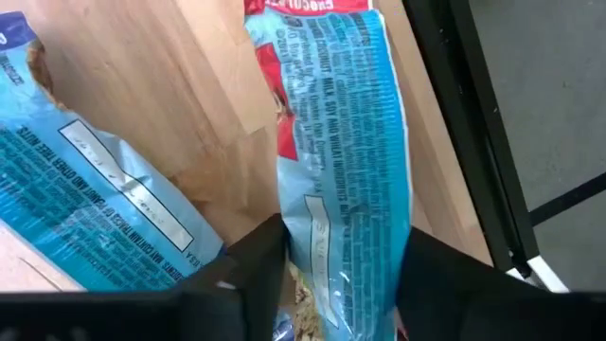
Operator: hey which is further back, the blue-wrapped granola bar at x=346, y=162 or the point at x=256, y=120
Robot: the point at x=256, y=120
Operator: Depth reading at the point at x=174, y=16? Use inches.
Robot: 3.3 in
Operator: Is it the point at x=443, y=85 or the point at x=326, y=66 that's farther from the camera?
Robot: the point at x=443, y=85
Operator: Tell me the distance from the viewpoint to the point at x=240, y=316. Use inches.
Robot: 2.2 in
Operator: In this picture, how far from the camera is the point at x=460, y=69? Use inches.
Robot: 3.8 in
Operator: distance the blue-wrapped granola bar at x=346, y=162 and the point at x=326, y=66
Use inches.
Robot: 0.9 in
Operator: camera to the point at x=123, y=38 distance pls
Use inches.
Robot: 3.3 in
